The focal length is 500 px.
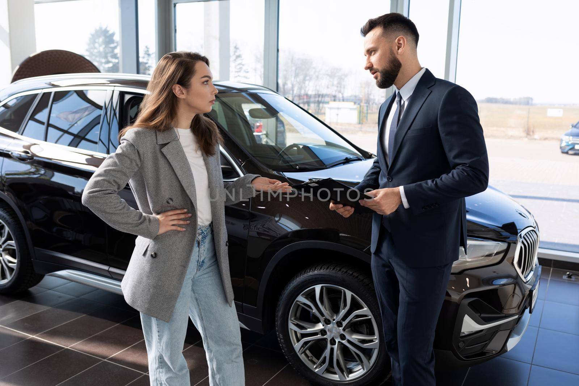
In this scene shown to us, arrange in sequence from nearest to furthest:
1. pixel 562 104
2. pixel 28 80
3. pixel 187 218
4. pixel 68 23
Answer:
pixel 187 218, pixel 28 80, pixel 562 104, pixel 68 23

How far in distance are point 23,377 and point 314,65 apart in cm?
438

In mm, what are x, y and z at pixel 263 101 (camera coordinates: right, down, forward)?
(-176, -616, 3383)

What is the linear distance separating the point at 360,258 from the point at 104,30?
6.52 meters

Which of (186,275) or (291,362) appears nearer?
(186,275)

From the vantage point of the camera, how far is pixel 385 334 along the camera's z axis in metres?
2.21

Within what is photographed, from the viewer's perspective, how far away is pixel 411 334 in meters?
1.99

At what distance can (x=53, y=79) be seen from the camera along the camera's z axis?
357cm

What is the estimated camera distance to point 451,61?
198 inches

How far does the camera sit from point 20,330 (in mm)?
3311

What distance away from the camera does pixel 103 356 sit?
9.79ft

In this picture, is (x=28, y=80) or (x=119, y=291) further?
(x=28, y=80)

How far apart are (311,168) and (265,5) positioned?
3.73 metres

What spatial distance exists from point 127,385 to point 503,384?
6.72 feet

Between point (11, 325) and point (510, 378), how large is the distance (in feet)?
10.4

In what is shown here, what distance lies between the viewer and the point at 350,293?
8.14 feet

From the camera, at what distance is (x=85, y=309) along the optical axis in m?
3.66

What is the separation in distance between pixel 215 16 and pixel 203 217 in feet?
16.8

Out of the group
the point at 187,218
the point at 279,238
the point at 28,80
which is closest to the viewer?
the point at 187,218

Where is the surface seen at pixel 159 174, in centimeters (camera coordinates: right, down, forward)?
(-48, -7, 185)

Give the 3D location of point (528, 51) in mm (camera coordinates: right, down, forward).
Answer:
(2260, -1338, 4773)

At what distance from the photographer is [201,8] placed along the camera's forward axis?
655 centimetres

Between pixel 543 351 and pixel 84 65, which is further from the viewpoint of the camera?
pixel 84 65
